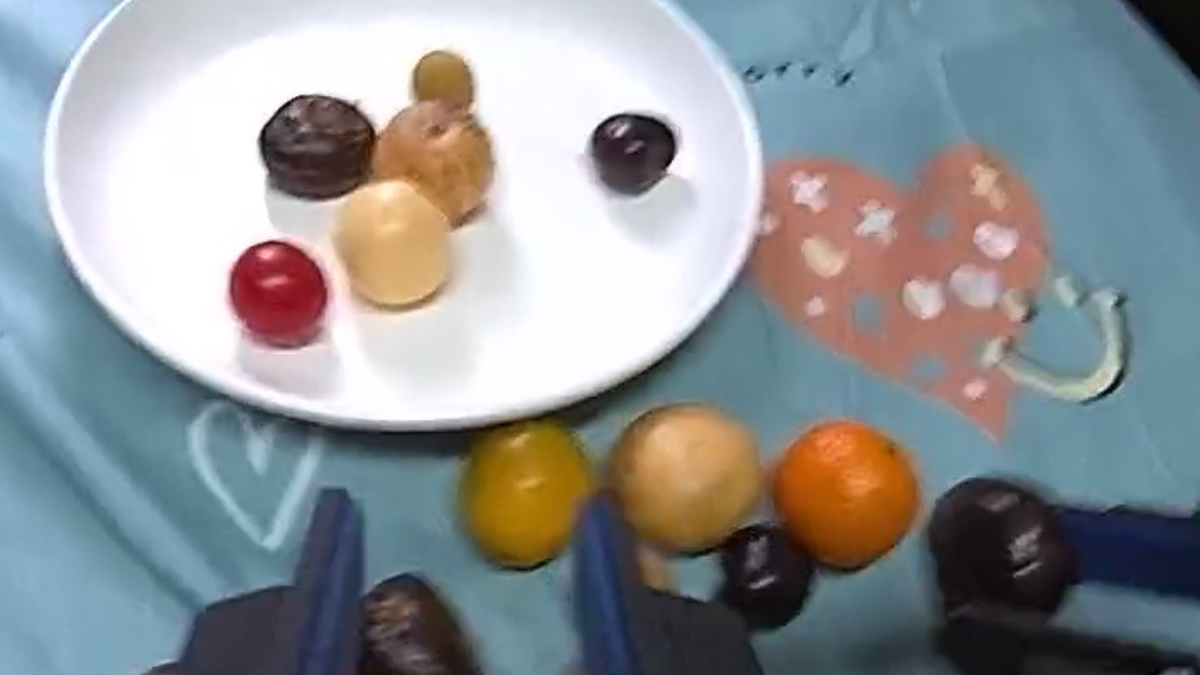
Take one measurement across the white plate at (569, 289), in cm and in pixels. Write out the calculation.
Physical span ≈ 25.2 cm
Opposite edges: (44, 171), (762, 171)
Span in the image = 762 - 44 = 718 px
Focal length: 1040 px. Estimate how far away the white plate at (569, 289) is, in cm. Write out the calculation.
Depth = focal length * physical span / span in the image = 1040 * 25.2 / 718 = 36.5 cm
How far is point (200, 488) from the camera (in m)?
0.302
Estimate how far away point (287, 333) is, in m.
0.320
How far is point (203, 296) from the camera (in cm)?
33.5
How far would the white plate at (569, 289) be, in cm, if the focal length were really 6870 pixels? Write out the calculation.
Depth = focal length * physical span / span in the image = 6870 * 25.2 / 718 = 241.1 cm
